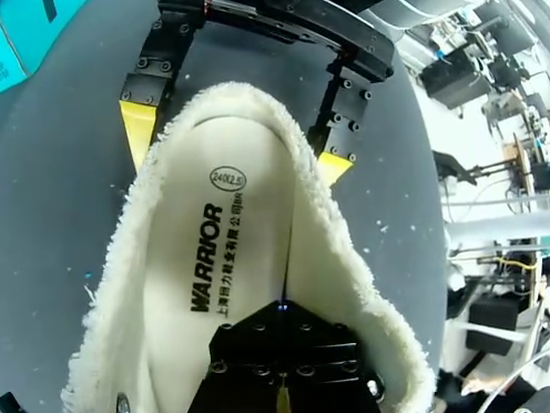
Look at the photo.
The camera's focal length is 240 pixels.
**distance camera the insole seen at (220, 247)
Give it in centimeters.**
It's roughly 10.4 centimeters from the lens.

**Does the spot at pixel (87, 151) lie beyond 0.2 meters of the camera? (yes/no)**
No.

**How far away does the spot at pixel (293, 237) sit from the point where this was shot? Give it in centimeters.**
Looks like 10.4 centimeters.

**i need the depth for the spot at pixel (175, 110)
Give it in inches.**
5.1 inches from the camera.

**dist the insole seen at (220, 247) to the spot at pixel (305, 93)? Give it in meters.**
Roughly 0.134 meters.

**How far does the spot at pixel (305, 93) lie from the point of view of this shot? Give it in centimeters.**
Looks like 16.9 centimeters.

